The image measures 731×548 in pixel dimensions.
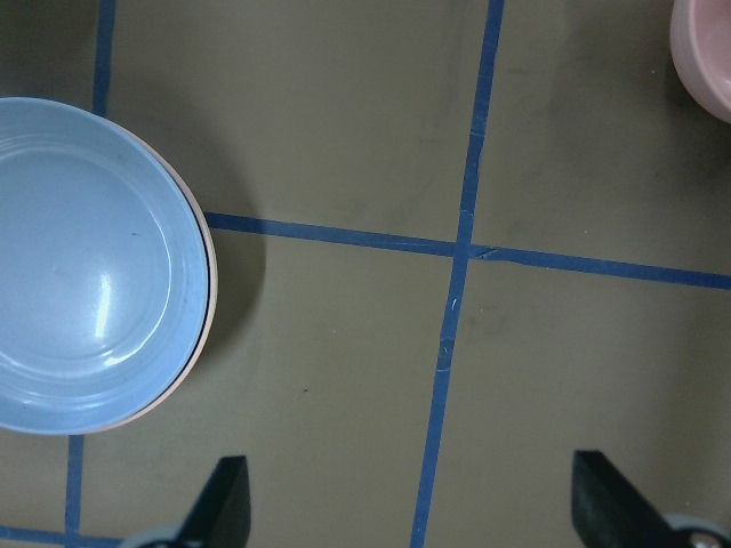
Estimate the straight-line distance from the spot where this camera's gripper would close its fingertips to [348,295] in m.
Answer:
0.205

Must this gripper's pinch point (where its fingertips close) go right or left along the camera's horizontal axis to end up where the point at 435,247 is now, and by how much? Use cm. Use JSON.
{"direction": "right", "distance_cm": 3.2}

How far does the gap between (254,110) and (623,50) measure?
0.244 metres

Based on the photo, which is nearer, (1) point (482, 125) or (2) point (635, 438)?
(1) point (482, 125)

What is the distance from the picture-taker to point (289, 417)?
368mm

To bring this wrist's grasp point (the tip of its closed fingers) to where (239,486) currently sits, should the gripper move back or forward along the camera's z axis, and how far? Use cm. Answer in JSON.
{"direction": "back", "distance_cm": 2.5}

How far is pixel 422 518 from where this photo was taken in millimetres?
381

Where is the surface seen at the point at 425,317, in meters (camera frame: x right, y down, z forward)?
(0.036, 0.033, 0.361)

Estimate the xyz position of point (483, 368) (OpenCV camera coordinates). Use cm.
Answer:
(7.7, 6.8, 36.7)

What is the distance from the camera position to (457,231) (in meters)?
0.355

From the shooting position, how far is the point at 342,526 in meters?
0.380

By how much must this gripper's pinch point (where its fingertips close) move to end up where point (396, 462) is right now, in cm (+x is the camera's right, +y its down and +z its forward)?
(0.7, 7.7, 21.5)

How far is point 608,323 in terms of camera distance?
366mm

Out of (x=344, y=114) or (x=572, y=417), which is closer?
(x=344, y=114)

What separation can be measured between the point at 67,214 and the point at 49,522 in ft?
0.723

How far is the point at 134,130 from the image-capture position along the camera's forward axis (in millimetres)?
340

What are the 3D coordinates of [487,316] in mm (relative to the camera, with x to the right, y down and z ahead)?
(79, 32, 362)

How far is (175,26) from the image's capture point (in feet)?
1.090

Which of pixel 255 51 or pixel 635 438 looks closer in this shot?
pixel 255 51

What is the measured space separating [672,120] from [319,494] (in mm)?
354

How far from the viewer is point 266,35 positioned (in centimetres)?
33.5

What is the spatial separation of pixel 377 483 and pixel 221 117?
27.3cm

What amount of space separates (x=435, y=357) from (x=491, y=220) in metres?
0.101

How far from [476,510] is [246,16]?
372 millimetres

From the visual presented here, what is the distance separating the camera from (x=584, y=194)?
13.97 inches
